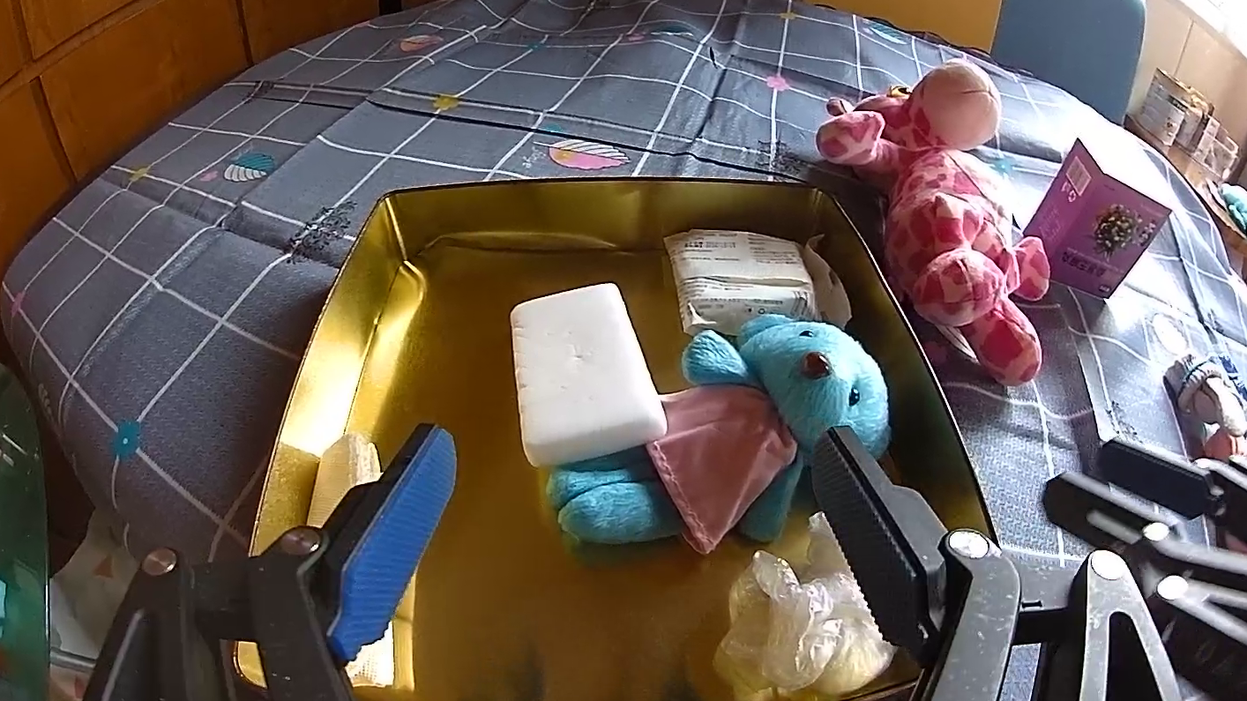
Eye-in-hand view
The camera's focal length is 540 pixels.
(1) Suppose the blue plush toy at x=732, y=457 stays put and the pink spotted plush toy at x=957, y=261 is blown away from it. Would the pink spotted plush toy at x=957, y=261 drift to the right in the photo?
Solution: yes
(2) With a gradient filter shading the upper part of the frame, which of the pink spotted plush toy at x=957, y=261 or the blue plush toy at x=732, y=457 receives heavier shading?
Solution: the pink spotted plush toy
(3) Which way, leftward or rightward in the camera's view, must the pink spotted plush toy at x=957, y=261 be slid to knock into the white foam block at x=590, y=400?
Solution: leftward
